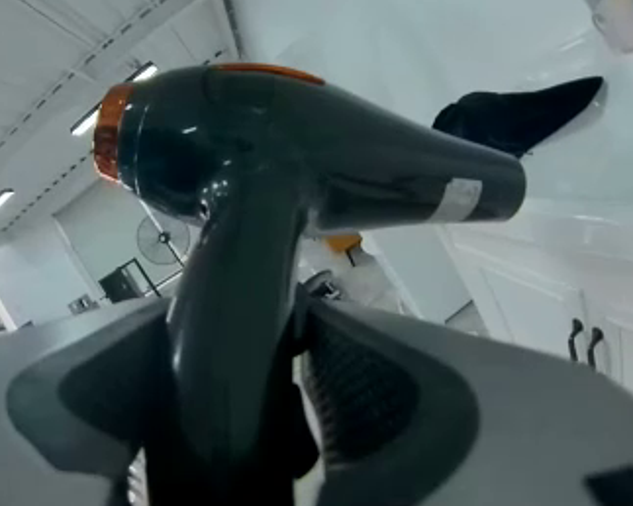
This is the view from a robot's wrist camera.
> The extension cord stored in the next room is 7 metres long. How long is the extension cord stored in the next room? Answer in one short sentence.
The extension cord is 7 metres long.
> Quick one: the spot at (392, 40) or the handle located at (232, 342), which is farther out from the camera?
spot at (392, 40)
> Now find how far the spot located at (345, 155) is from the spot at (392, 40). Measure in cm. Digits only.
121
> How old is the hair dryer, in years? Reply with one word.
Unknown
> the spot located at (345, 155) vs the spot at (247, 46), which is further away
spot at (247, 46)
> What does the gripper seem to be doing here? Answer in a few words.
Holding up a hair dryer
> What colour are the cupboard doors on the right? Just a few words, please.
They are white
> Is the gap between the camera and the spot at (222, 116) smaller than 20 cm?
yes
